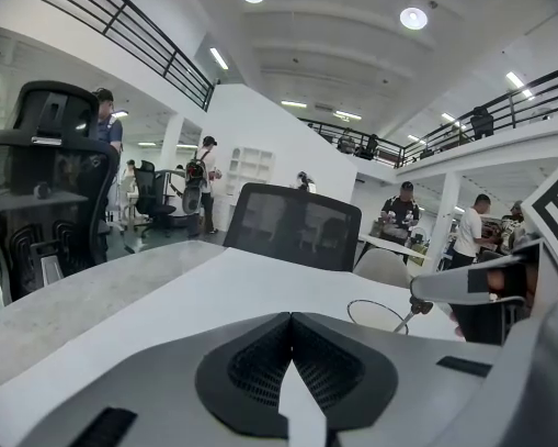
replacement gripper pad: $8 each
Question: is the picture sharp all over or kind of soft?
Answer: it's kind of soft, with the people and things in the background looking smeary.

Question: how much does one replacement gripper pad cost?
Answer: $8 each

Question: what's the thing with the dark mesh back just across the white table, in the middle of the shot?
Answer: it's an office chair with a mesh backrest.

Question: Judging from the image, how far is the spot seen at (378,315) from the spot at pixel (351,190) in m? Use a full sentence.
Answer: Between the spot seen at (378,315) and the spot at pixel (351,190), the distance is 3.58 m.

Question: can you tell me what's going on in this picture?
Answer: a gripper is held over a white table in a big white open-plan room, with mesh chairs around, several people standing in the background and a railed upper level above.

